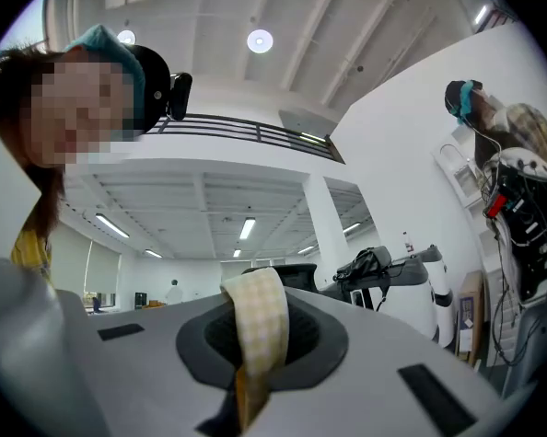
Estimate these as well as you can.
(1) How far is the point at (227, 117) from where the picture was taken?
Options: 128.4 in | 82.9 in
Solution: 82.9 in
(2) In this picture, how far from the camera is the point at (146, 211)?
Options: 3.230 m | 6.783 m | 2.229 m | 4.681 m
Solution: 2.229 m
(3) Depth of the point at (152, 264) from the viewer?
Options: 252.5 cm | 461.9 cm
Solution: 461.9 cm
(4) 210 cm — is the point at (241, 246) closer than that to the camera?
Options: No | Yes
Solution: No
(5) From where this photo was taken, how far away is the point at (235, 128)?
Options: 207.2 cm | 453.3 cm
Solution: 207.2 cm
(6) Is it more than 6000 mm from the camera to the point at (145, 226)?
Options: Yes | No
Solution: No
